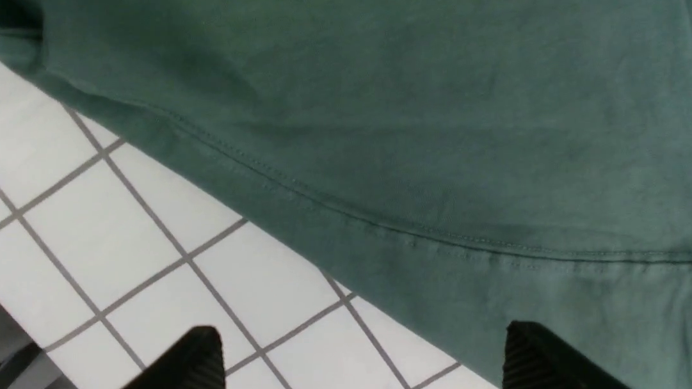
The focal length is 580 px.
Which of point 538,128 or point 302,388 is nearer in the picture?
point 538,128

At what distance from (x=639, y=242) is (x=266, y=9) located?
0.162 metres

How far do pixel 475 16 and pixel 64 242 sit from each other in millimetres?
169

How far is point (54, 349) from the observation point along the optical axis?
0.747 ft

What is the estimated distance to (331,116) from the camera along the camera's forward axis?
0.678 feet

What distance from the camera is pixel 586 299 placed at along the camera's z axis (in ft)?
0.740

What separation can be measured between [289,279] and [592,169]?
0.120 m

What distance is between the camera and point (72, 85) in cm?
20.3

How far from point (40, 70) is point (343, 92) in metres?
0.104

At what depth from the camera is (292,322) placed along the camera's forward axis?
0.747 feet

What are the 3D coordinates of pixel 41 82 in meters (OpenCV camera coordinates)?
(-0.104, -0.038, 0.202)

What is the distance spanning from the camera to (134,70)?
0.670 ft

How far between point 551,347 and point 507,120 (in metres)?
0.122

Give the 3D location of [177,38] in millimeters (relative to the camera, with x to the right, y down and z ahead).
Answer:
(-58, -53, 202)

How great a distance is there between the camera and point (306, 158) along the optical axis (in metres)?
0.210

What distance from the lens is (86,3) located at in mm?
198

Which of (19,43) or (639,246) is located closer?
(19,43)

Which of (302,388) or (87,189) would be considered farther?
(302,388)

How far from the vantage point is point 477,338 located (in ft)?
0.754

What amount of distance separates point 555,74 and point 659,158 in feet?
0.171

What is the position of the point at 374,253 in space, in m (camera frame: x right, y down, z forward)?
(0.011, 0.022, 0.220)
